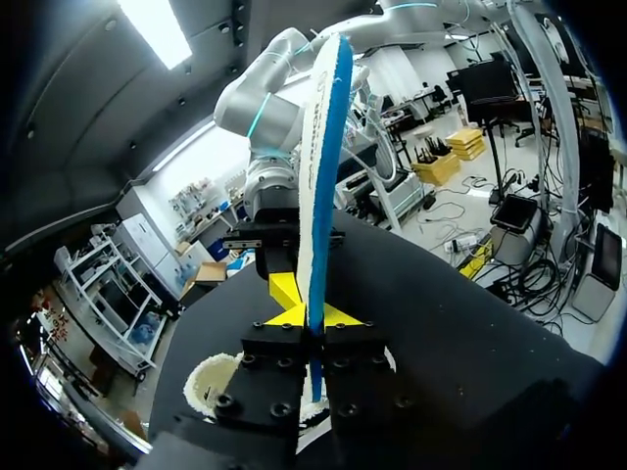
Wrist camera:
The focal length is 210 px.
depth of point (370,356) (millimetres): 75
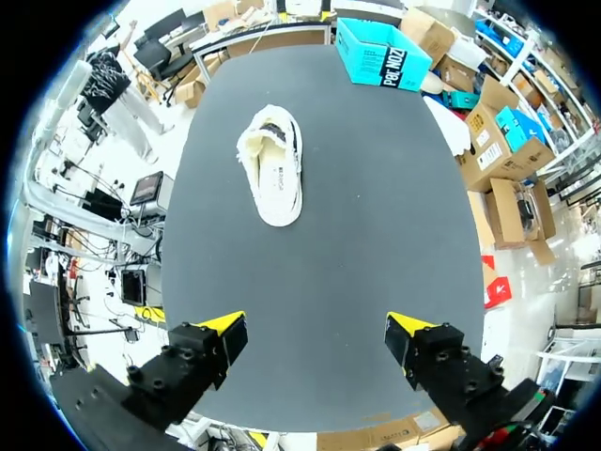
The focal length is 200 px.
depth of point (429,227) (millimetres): 338
